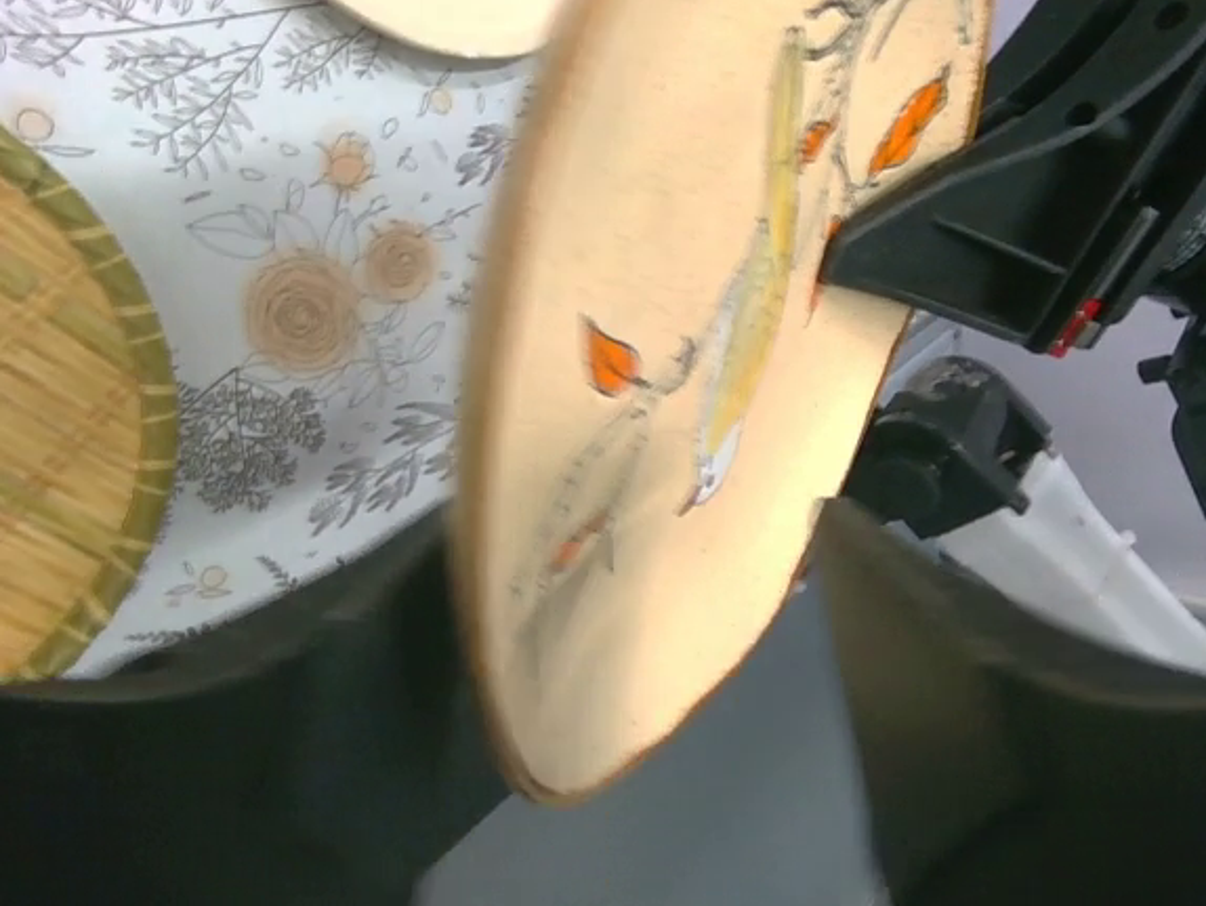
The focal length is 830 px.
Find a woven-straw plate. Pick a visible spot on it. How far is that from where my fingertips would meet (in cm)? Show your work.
Where the fingertips would meet: at (648, 515), depth ≈ 14.9 cm
Woven-straw plate: at (87, 366), depth ≈ 21.6 cm
Ahead = object depth - fingertip depth = 21.6 - 14.9 = 6.7 cm
Right of the fingertips ≈ -15.0 cm
Down from the fingertips ≈ -3.1 cm
Total distance = √(ahead² + right² + down²) = √(6.7² + (-15.0)² + (-3.1)²) = 16.7 cm
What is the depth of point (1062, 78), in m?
0.231
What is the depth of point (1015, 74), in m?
0.233
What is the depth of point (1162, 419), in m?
0.638
